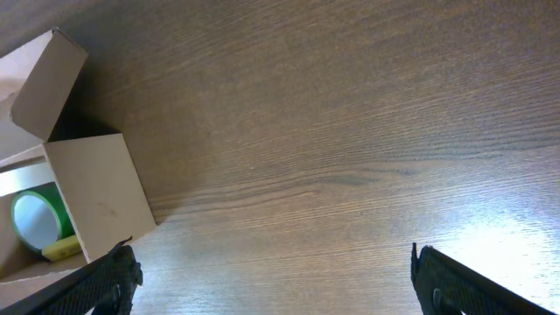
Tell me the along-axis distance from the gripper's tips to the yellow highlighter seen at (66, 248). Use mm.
Close to 203mm.
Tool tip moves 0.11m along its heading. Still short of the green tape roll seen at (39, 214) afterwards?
Yes.
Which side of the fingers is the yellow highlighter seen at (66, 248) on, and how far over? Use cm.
Roughly 26.9cm to the left for the yellow highlighter seen at (66, 248).
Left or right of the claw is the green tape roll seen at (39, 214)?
left
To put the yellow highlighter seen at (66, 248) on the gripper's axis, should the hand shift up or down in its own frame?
For pointing at the yellow highlighter seen at (66, 248), the required vertical shift in the end effector's frame is down.
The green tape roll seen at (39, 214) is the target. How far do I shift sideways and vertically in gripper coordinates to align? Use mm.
Aligning the claw with the green tape roll seen at (39, 214) in the gripper frame takes 313mm to the left and 151mm down.
